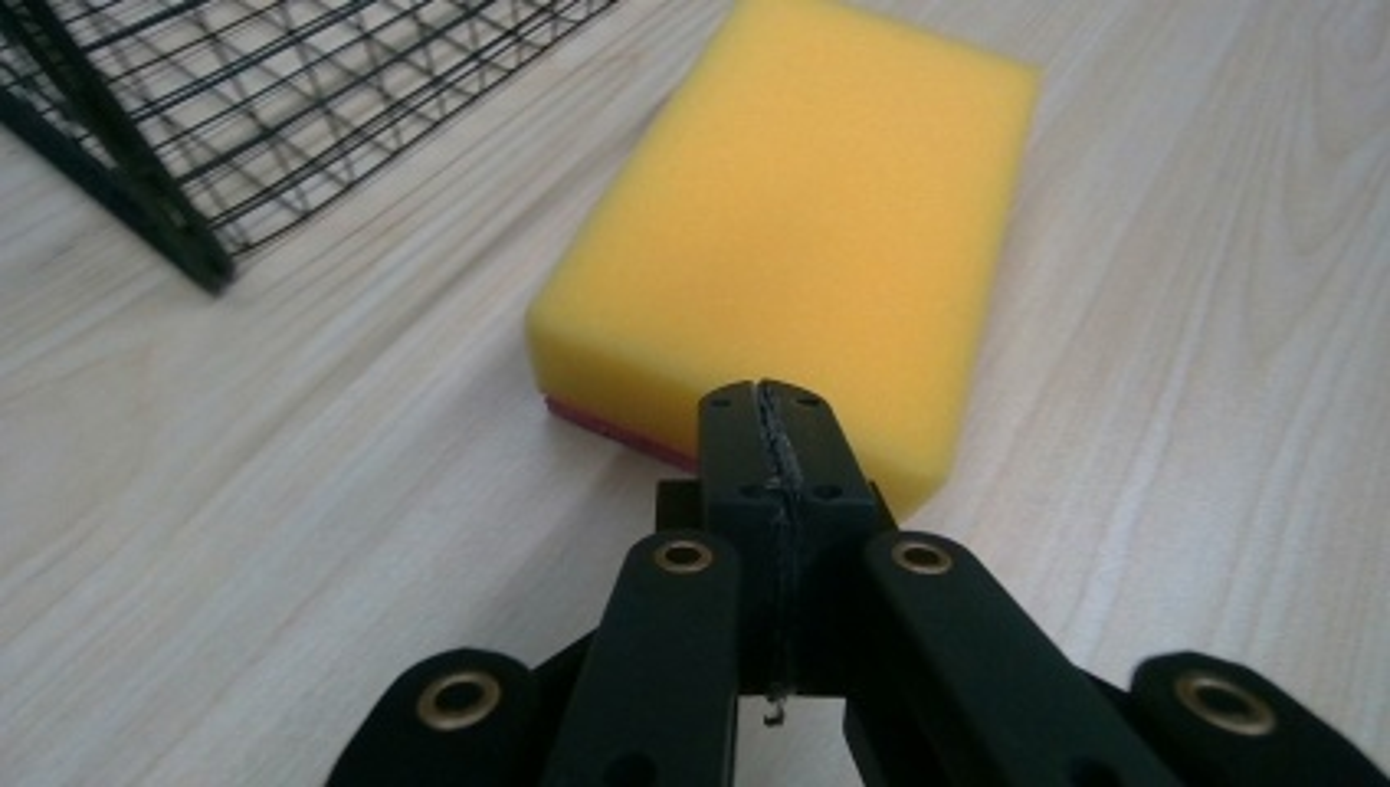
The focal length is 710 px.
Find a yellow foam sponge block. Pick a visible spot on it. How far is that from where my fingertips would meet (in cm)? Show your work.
Where the fingertips would meet: pixel (759, 434), depth ≈ 11.2 cm
Yellow foam sponge block: pixel (785, 254), depth ≈ 11.2 cm
Ahead = object depth − fingertip depth = 11.2 − 11.2 = 0.0 cm
Right of the fingertips ≈ 0.4 cm
Down from the fingertips ≈ -2.8 cm
Distance = √(ahead² + right² + down²) = √(0.0² + 0.4² + (-2.8)²) = 2.8 cm
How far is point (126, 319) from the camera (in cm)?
14.0
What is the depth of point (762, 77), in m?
0.15
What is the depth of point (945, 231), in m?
0.13
